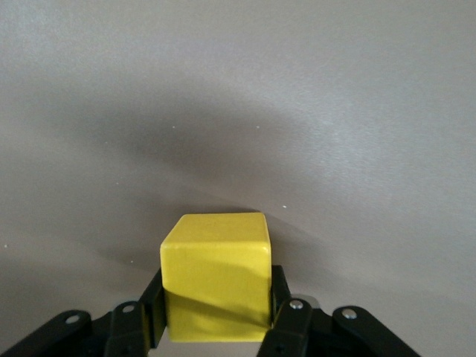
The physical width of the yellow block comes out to 49 mm.
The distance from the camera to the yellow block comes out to 129 mm.
